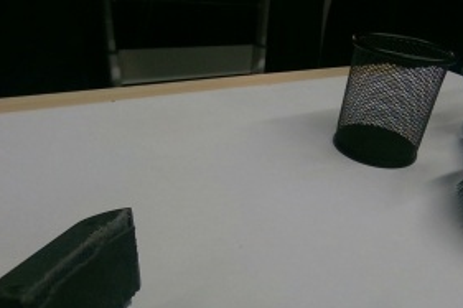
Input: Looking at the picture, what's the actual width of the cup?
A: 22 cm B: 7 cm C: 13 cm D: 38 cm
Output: B: 7 cm
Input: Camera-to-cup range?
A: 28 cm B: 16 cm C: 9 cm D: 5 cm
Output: A: 28 cm
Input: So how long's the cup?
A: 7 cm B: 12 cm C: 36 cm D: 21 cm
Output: B: 12 cm
